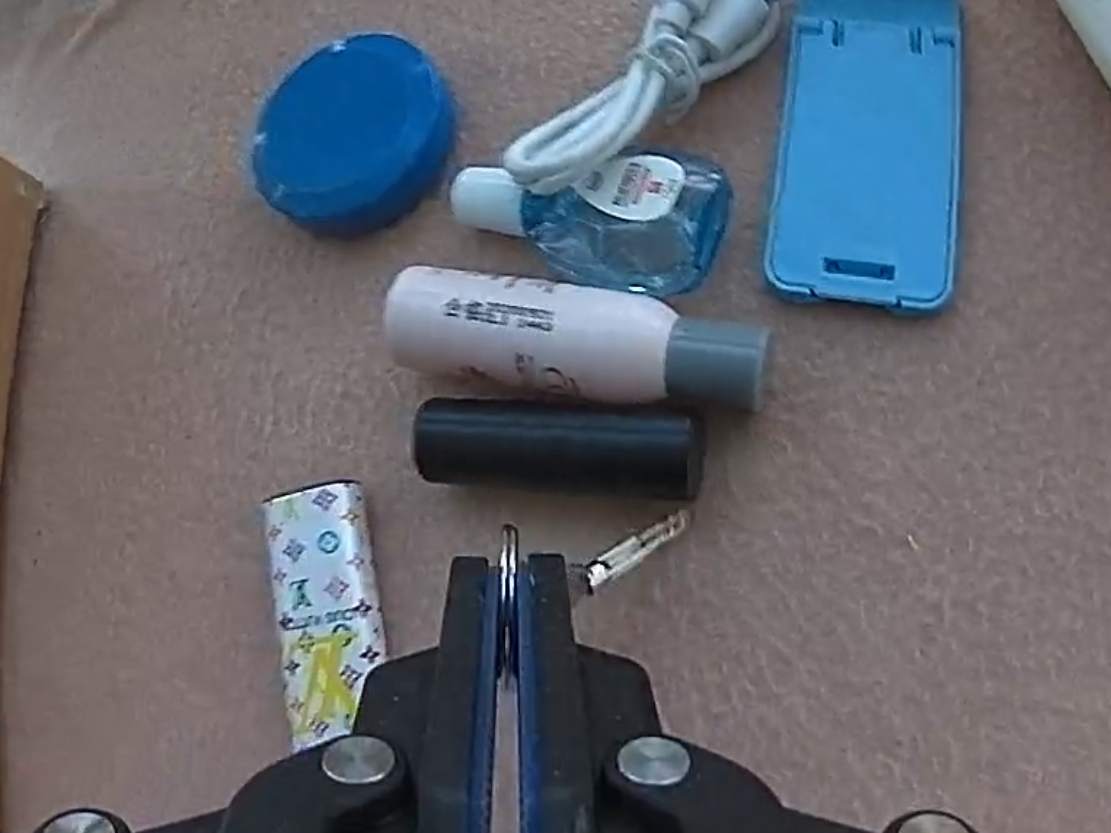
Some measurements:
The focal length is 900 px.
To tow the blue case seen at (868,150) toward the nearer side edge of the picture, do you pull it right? yes
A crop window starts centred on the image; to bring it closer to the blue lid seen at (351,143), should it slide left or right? left
